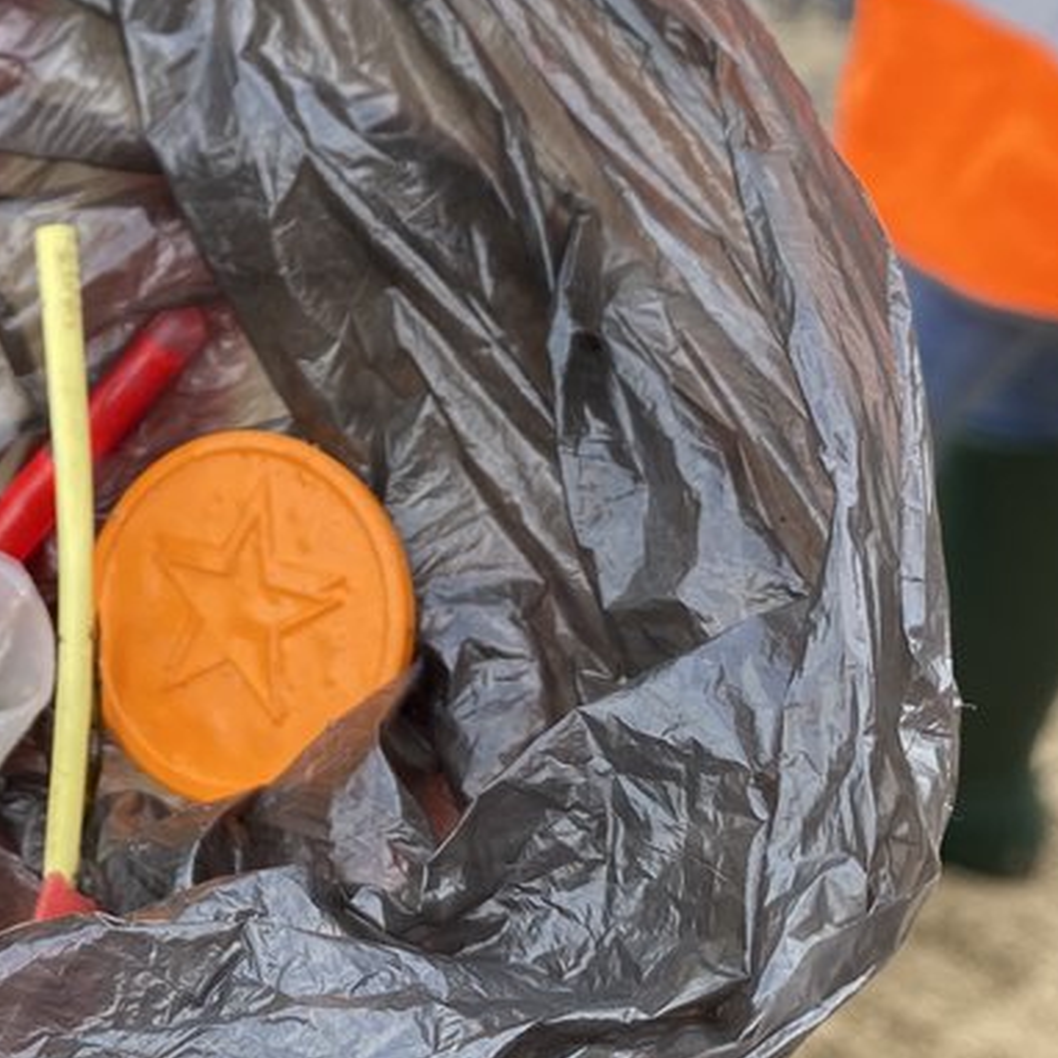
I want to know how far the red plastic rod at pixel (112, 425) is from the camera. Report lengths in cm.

45.5 cm.

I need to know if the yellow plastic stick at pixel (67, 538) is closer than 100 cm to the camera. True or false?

True.

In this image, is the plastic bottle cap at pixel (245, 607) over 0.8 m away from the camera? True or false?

False.

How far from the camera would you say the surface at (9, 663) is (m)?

0.423 m.

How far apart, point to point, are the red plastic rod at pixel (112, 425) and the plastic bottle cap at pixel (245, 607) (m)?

0.036 m.

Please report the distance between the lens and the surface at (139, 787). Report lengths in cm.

42.9 cm.

